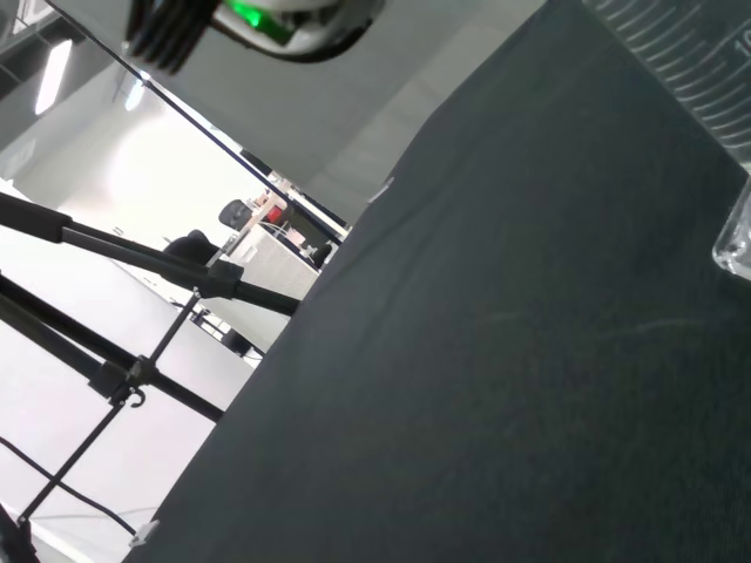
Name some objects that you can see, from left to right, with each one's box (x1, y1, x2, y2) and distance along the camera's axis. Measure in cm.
- black tripod: [0, 194, 299, 554]; 79.0 cm
- ceiling light: [35, 40, 73, 115]; 613.4 cm
- white desk: [202, 225, 318, 352]; 242.3 cm
- black office chair: [218, 199, 252, 231]; 564.1 cm
- clear plastic container: [582, 0, 751, 280]; 13.4 cm

